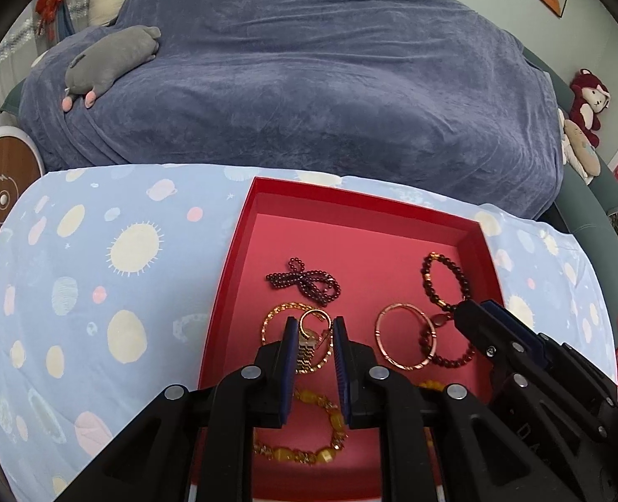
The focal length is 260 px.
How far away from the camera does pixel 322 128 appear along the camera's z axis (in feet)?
2.06

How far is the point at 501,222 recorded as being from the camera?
31.4 centimetres

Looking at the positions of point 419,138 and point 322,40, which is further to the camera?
point 322,40

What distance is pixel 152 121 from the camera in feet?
1.85

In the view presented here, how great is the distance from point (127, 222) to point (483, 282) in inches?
15.32

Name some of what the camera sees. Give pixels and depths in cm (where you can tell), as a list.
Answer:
- gold hoop (315, 311)
- grey plush (110, 58)
- yellow linked bracelet (314, 444)
- red bracelet (451, 356)
- sofa (314, 71): 63.1 cm
- dark bracelet (443, 278)

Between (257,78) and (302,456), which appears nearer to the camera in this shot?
(302,456)

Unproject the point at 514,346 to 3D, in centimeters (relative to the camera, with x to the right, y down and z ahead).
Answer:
(8.8, 4.0, 7.7)

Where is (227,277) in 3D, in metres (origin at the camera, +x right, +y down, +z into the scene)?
(-0.058, 0.018, 0.173)

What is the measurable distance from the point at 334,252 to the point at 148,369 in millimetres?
200

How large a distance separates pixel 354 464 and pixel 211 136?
0.75 metres

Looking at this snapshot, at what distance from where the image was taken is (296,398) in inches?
6.59

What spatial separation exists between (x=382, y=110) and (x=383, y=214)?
52.1 centimetres

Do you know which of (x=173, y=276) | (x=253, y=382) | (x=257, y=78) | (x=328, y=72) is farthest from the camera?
(x=328, y=72)

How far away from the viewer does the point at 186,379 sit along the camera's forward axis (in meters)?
0.16

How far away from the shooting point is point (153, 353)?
0.17m

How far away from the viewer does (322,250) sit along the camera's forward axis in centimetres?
24.4

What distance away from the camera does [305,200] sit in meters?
0.24
